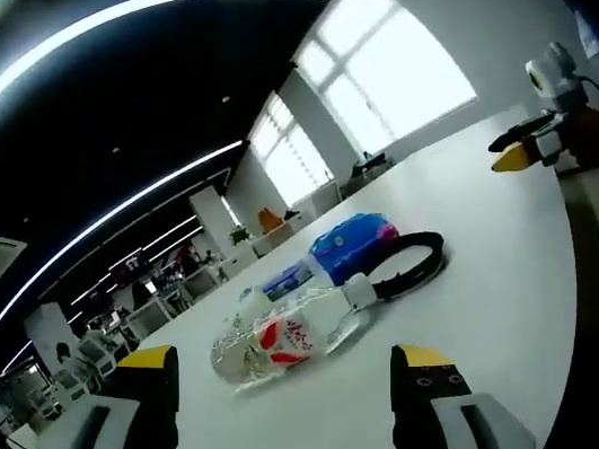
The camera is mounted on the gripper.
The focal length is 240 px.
The camera is separated from the spot at pixel (93, 209) by 275 cm.
The z-distance from the camera to the spot at pixel (448, 67) is 149 cm.
As the crow flies, the spot at pixel (437, 295) to the spot at pixel (332, 410) is 14 cm.
The spot at pixel (332, 410) lies at roughly 14 cm from the camera.
The nearer to the camera, of the spot at pixel (276, 295) and the spot at pixel (369, 175), is the spot at pixel (276, 295).
Measured from the camera, the spot at pixel (322, 82) is 270 cm away.
The spot at pixel (437, 295) is at a depth of 19 cm.
